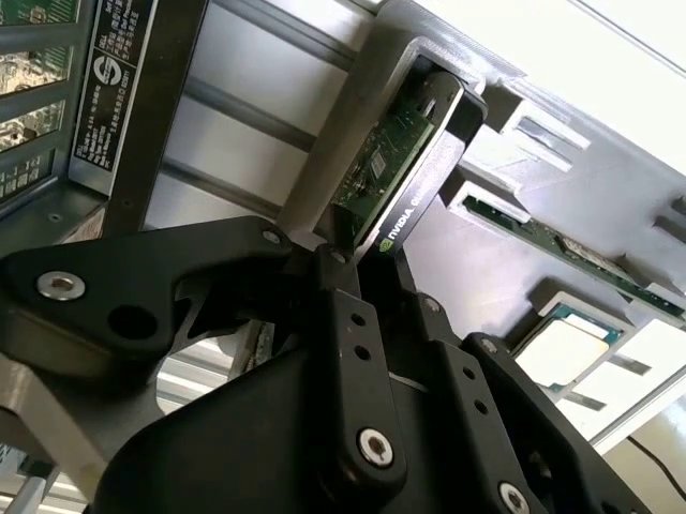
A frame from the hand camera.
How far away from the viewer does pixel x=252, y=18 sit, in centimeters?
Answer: 16.9
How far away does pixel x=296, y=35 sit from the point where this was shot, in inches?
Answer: 6.8
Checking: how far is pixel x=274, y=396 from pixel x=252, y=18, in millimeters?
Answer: 156
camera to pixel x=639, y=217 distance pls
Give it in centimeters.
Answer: 20.8
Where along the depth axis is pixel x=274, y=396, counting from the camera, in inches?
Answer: 2.8
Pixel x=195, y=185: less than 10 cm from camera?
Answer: No
